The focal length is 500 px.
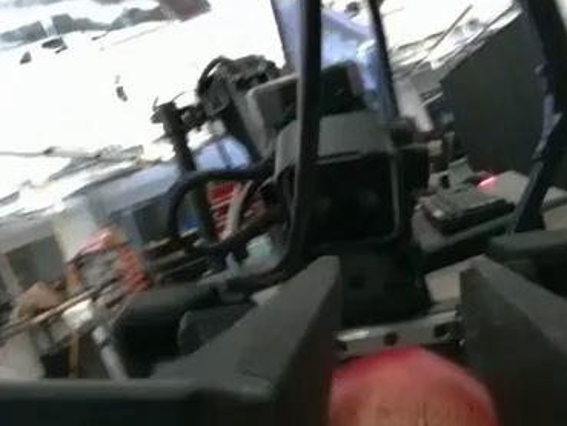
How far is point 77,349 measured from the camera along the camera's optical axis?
420.1 centimetres

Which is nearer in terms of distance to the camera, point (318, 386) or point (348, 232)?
point (318, 386)

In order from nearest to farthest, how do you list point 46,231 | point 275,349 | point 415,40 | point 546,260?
point 275,349
point 546,260
point 415,40
point 46,231

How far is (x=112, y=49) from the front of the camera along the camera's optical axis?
4.300 meters

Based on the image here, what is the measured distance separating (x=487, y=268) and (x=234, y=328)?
52 millimetres

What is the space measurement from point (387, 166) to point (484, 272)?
11.4 centimetres

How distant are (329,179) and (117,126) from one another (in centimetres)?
460.0

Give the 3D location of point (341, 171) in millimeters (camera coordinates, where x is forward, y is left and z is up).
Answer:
(196, -24, 17)

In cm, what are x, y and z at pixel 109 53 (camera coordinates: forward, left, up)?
(431.0, 141.0, 132.5)

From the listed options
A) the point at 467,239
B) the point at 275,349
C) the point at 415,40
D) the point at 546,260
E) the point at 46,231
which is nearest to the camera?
the point at 275,349

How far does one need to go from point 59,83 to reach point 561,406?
483.8cm

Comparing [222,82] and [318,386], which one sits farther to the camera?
[222,82]

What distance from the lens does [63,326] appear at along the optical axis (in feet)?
14.538

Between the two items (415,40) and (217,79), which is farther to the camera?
(415,40)

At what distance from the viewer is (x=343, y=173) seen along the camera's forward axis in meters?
0.197

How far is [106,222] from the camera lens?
4817 mm

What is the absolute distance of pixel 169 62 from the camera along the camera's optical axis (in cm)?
429.3

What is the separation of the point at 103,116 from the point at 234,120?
14.254 ft

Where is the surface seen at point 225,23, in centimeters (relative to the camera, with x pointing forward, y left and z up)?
(409.8, 46.1, 153.9)

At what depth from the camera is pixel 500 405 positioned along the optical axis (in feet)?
0.278

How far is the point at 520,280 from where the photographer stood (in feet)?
0.288

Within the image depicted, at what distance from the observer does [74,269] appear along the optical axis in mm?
4770

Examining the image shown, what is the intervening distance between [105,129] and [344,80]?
15.039 ft
